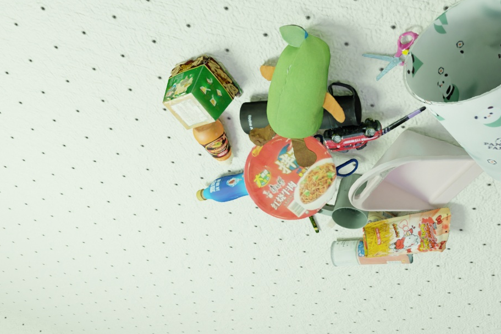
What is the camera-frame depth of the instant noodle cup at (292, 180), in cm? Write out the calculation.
Edge pixels: (243, 177), (336, 177)
Real size across the view ≈ 19.6 cm
Size in the image = 336 - 243 = 93 px
Focal length ≈ 500 px
Depth = focal length * real size / size in the image = 500 * 19.6 / 93 = 105.4 cm
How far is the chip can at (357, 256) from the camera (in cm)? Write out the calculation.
Edge pixels: (330, 258), (412, 255)
Real size across the view ≈ 21.8 cm
Size in the image = sqrt((412 - 330)^2 + (258 - 255)^2) = 82 px
Depth = focal length * real size / size in the image = 500 * 21.8 / 82 = 132.9 cm
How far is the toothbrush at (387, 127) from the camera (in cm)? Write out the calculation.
Edge pixels: (356, 148), (425, 106)
Real size across the view ≈ 16.6 cm
Size in the image = sqrt((425 - 356)^2 + (148 - 106)^2) = 81 px
Depth = focal length * real size / size in the image = 500 * 16.6 / 81 = 102.5 cm
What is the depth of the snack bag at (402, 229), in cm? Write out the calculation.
Edge pixels: (363, 235), (449, 228)
Real size across the view ≈ 20.5 cm
Size in the image = sqrt((449 - 363)^2 + (235 - 228)^2) = 86 px
Depth = focal length * real size / size in the image = 500 * 20.5 / 86 = 119.2 cm
